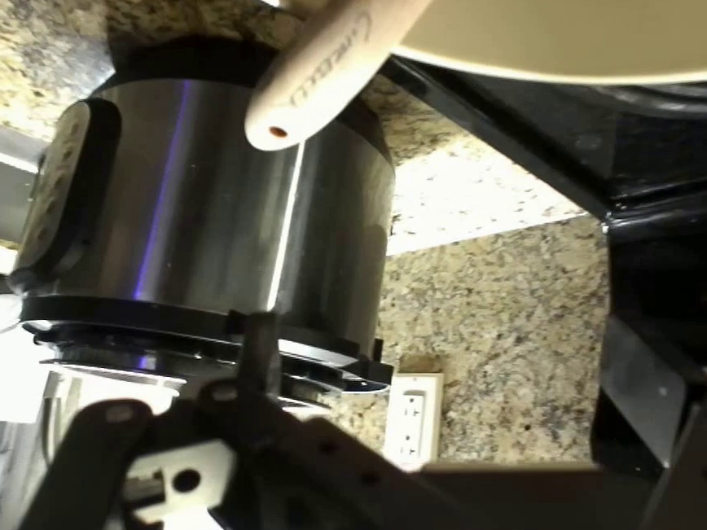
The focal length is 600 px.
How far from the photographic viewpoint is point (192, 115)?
34.1 cm

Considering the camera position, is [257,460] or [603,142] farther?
[603,142]

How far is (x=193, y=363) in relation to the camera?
1.041ft

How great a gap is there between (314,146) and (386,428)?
15.27 inches

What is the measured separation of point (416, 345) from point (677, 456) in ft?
1.87

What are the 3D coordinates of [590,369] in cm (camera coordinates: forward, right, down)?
(50.3, 19.7, 8.7)

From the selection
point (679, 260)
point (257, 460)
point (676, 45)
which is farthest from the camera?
point (679, 260)

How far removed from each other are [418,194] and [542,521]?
0.49 meters

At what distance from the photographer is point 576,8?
0.18m

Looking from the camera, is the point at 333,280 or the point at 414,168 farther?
the point at 414,168

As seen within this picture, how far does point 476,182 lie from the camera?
519mm

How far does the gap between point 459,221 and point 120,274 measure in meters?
0.37

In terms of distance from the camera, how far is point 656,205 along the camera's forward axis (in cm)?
37.9

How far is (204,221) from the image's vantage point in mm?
325

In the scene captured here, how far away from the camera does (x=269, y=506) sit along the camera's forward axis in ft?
0.32

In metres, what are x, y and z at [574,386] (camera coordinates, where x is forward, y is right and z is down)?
(0.510, 0.186, 0.103)

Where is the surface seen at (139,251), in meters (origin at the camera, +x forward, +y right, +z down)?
(0.319, -0.116, -0.007)

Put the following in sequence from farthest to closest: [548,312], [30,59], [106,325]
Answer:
[548,312] → [30,59] → [106,325]

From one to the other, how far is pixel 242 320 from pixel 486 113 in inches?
6.49

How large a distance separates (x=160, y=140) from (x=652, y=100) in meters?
0.25

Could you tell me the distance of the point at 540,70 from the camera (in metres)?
0.17

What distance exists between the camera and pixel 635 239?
400mm

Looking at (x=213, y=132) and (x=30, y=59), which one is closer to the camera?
(x=213, y=132)
